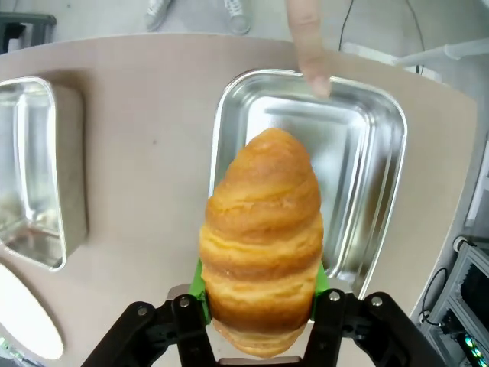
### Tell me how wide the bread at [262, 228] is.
5.5 cm

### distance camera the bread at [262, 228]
10.4 cm

